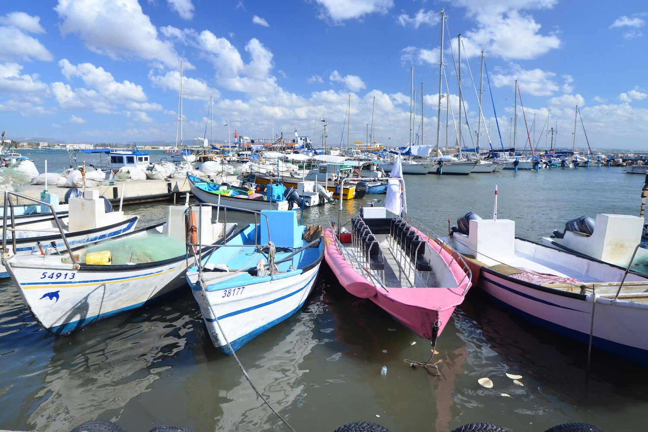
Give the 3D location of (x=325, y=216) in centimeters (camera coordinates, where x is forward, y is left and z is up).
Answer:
(2303, -13, -3)

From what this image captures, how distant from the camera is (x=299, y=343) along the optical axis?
687 cm

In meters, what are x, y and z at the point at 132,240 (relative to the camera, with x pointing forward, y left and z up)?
(8.65, 4.83, -0.62)

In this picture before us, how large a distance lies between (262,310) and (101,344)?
3.19m

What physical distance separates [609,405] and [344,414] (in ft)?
12.9

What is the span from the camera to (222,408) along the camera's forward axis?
16.7ft

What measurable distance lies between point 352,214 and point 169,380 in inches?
731

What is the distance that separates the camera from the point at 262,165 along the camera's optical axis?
3862 centimetres

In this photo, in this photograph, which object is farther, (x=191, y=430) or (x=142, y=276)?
(x=142, y=276)

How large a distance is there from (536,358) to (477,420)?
7.56 feet

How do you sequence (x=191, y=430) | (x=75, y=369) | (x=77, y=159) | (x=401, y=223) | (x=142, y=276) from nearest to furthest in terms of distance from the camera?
(x=191, y=430), (x=75, y=369), (x=142, y=276), (x=401, y=223), (x=77, y=159)

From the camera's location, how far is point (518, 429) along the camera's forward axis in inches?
185

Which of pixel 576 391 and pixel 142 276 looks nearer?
pixel 576 391

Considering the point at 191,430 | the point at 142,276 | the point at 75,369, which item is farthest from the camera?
the point at 142,276

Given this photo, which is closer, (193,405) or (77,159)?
(193,405)

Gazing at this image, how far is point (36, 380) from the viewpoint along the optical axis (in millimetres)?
5566

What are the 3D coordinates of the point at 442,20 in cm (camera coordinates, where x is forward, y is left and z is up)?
(4750, -1645, 2715)

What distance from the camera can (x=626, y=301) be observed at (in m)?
5.44

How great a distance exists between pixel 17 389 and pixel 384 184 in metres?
29.7

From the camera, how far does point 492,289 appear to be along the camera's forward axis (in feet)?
26.9

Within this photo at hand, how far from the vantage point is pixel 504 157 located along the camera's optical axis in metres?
73.8

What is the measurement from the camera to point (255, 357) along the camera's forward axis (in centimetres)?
632

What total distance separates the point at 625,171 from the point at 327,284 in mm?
85849
